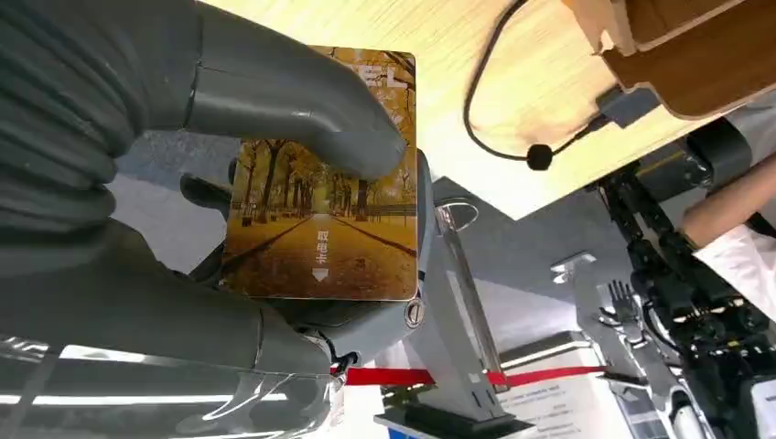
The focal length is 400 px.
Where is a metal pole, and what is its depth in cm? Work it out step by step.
Position in the image: (446, 221)
Opposite edges: (441, 206), (495, 371)
Size in pixels = √((495 - 441)² + (371 - 206)²) = 174 px
Actual size ≈ 81.3 cm
Depth = focal length × actual size / size in pixels = 400 × 81.3 / 174 = 186.9 cm
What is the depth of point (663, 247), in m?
1.80
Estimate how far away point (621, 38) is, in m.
0.13
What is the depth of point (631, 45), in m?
0.14
